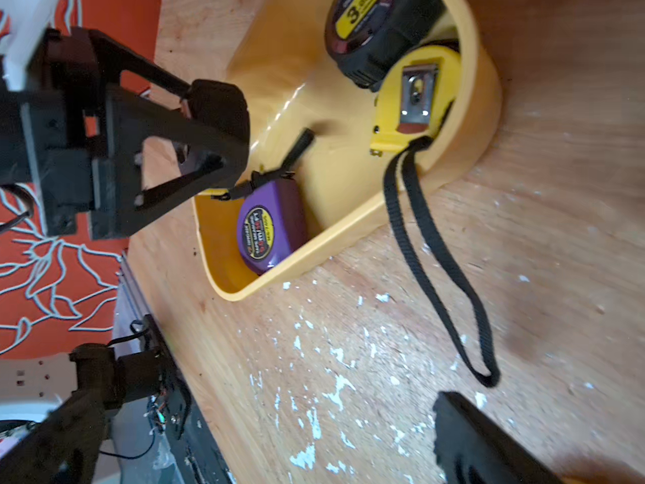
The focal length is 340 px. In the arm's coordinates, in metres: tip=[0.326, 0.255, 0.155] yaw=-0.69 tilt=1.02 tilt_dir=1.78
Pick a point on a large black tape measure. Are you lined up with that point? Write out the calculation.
Large black tape measure: pixel (385, 9)
Where the gripper would land if it went straight down: (477, 339)
Error right in the picture ≈ -0.025 m
Error up in the picture ≈ 0.169 m
Picture right, in the arm's axes = (cos(yaw), sin(yaw)) = (cos(-0.69), sin(-0.69)) = (0.771, -0.637)
Picture up, in the arm's axes = (-sin(yaw), cos(yaw)) = (0.637, 0.771)
Move = error right × picture right + error up × picture up = -0.025 × (0.771, -0.637) + 0.169 × (0.637, 0.771) = (0.088, 0.146) m
New position = tip + move = (0.326, 0.255) + (0.088, 0.146) = (0.414, 0.401) m
Distance to move = √(0.088² + 0.146²) = 0.170 m
Lined up (within 0.02 m)? 0.170 ≥ 0.02, so no
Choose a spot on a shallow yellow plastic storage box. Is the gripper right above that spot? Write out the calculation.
Shallow yellow plastic storage box: pixel (298, 91)
Where the gripper would land if it went straight down: (477, 339)
Error right in the picture ≈ -0.138 m
Error up in the picture ≈ 0.175 m
Picture right, in the arm's axes = (cos(yaw), sin(yaw)) = (cos(-0.69), sin(-0.69)) = (0.771, -0.637)
Picture up, in the arm's axes = (-sin(yaw), cos(yaw)) = (0.637, 0.771)
Move = error right × picture right + error up × picture up = -0.138 × (0.771, -0.637) + 0.175 × (0.637, 0.771) = (0.005, 0.223) m
New position = tip + move = (0.326, 0.255) + (0.005, 0.223) = (0.331, 0.478) m
Distance to move = √(0.005² + 0.223²) = 0.223 m
Lined up (within 0.02 m)? 0.223 ≥ 0.02, so no
